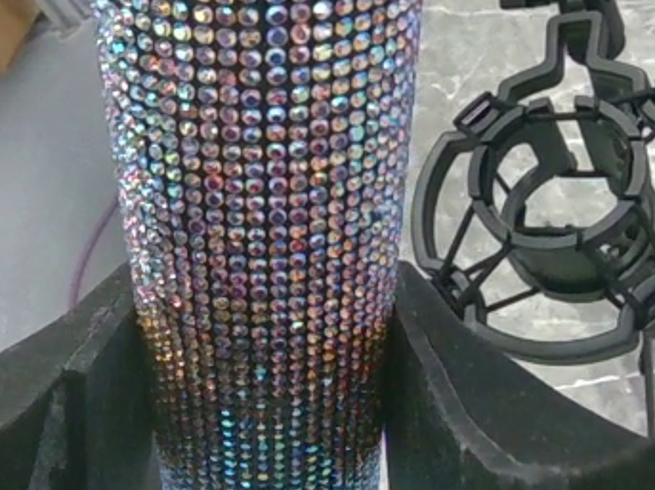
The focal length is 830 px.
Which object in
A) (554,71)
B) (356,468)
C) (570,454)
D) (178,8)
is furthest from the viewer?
(554,71)

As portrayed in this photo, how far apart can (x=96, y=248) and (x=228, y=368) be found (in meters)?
0.60

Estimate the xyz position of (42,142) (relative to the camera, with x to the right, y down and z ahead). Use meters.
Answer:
(-0.281, -0.102, 0.803)

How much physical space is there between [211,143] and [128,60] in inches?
0.49

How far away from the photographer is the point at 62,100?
834 mm

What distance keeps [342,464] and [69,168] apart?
27.13 inches

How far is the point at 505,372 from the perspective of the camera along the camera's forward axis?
9.3 centimetres

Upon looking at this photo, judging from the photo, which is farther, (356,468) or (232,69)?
(356,468)

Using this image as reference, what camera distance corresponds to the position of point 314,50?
0.08 m

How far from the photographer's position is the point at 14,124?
84.4cm

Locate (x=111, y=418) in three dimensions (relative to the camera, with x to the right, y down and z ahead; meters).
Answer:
(-0.026, 0.020, 0.099)

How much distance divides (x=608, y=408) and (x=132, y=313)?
1.274 ft

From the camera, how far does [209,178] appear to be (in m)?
0.09

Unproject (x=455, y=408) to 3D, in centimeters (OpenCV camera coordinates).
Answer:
(1.2, 1.6, 8.2)

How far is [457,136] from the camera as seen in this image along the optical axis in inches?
11.08

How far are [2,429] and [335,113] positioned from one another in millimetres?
45

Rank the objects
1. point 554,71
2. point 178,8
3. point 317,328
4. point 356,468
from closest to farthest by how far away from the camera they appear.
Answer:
point 178,8, point 317,328, point 356,468, point 554,71

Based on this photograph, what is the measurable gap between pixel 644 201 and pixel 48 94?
29.15 inches

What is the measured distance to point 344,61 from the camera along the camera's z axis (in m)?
0.09

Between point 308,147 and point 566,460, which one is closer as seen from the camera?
point 566,460

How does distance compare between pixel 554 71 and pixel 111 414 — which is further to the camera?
pixel 554 71

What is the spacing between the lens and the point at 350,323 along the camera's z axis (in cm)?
10.8

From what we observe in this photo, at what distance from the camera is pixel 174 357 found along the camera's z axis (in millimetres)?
110
